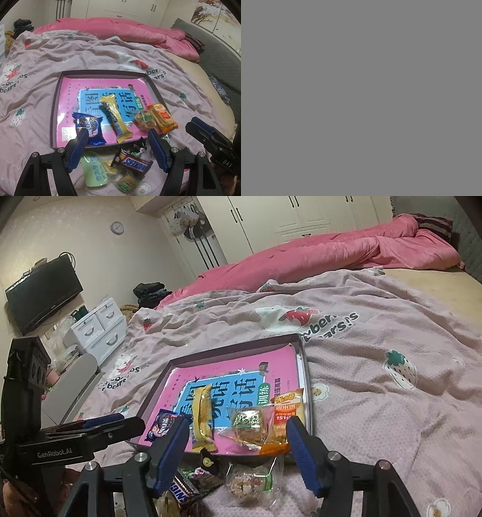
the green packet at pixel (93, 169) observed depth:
14.8 cm.
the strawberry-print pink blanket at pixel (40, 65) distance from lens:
27.2 cm.
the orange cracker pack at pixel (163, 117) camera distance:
23.3 cm.
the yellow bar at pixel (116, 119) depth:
20.9 cm.
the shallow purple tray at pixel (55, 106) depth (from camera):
19.9 cm.
